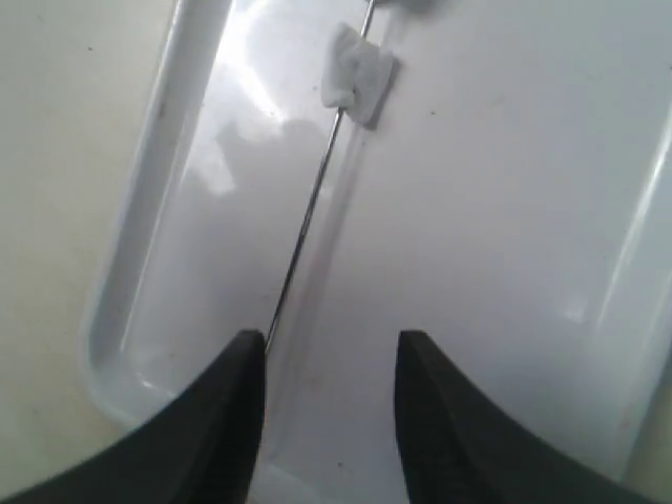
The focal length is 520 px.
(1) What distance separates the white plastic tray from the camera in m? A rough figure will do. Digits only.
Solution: 0.16
